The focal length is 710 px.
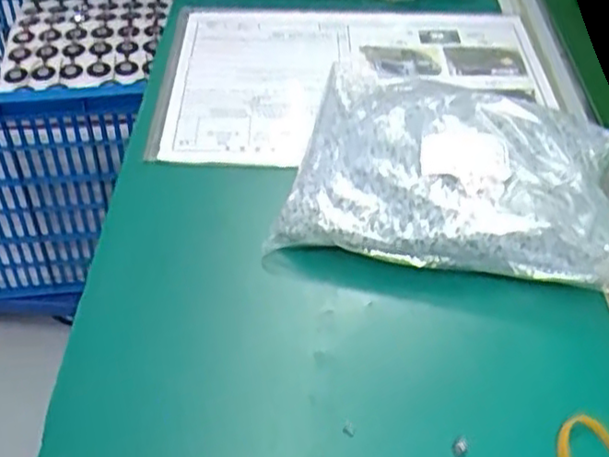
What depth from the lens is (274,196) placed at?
0.45 meters

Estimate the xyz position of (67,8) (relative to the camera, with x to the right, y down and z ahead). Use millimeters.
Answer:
(-388, -360, 1143)

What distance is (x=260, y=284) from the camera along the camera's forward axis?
421mm

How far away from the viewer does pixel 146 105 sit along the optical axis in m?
0.56

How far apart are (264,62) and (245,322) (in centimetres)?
26.5

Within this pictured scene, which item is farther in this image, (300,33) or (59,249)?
(59,249)

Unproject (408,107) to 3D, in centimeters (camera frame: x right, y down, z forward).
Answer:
(6.9, -8.1, 47.4)

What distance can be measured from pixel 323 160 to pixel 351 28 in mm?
224

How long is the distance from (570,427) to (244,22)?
0.44 metres

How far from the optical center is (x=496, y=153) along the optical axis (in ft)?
1.41

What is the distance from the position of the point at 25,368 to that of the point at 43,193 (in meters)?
0.32

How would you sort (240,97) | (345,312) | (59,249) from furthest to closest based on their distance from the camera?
(59,249), (240,97), (345,312)

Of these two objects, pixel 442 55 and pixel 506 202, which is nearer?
pixel 506 202

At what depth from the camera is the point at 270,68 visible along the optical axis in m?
0.58

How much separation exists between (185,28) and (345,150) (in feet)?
0.83

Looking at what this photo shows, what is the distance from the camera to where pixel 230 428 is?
1.198 ft

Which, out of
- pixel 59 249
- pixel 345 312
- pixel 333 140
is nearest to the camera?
pixel 345 312

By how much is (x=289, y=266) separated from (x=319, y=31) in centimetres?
28.2

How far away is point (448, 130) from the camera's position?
44.9 cm

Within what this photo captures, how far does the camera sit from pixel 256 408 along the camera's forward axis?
1.219ft

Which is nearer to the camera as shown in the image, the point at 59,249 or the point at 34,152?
the point at 34,152

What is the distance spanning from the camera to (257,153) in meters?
0.51

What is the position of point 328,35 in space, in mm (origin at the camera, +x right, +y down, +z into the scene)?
(21, -169, 619)
